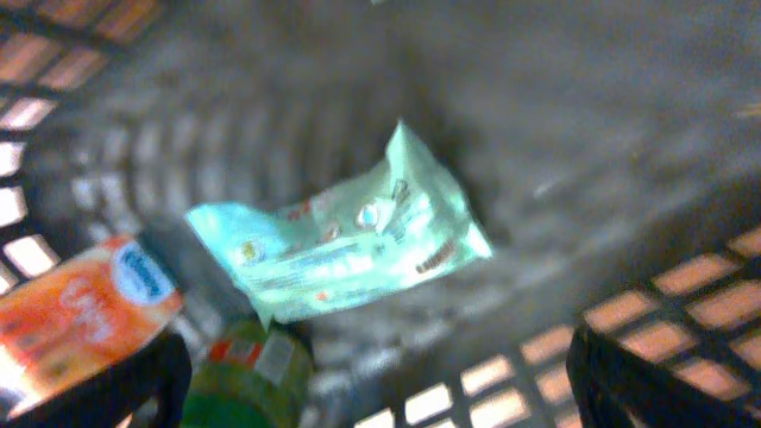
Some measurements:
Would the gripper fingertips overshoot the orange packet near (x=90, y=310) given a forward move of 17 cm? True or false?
true

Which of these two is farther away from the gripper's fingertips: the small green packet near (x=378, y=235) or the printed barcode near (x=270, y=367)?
the printed barcode

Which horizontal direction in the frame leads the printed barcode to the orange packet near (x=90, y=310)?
left

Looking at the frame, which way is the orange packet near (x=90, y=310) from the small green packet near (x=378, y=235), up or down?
down

